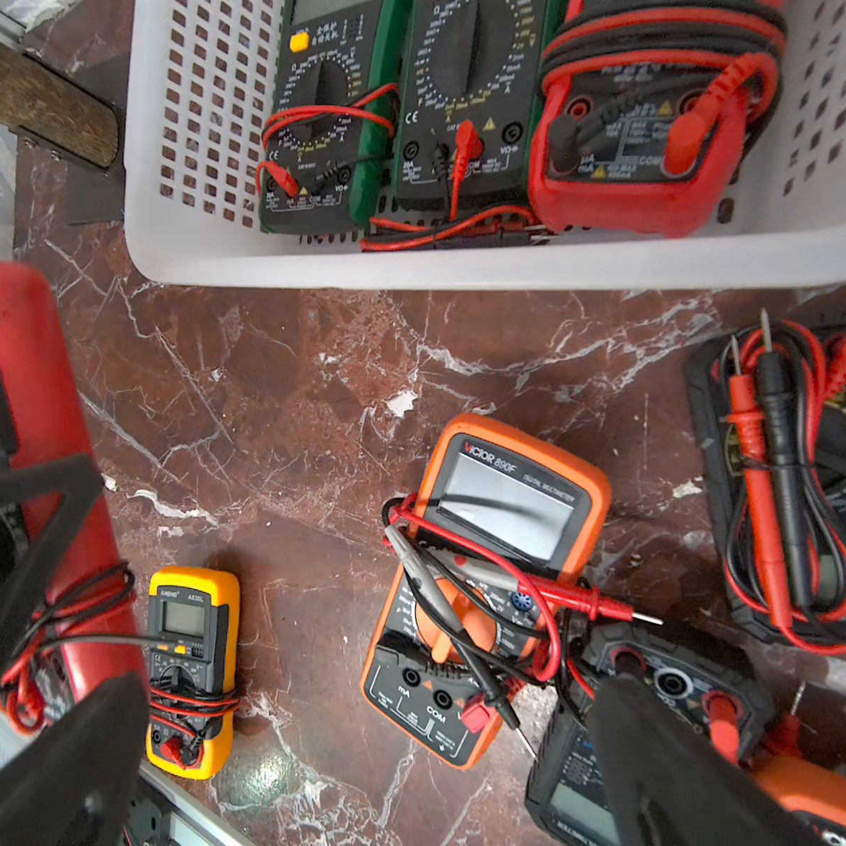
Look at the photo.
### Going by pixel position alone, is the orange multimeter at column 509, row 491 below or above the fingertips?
above

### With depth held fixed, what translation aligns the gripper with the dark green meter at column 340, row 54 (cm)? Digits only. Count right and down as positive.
(-1.7, -14.5)

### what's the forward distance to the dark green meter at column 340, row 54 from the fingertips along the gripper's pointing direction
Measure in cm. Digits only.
28.0

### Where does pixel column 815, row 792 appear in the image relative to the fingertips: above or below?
below

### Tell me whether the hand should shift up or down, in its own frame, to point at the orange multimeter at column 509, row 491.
down

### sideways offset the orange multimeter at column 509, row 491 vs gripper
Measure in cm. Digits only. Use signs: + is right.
6.6

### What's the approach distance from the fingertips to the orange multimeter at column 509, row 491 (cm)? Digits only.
12.4

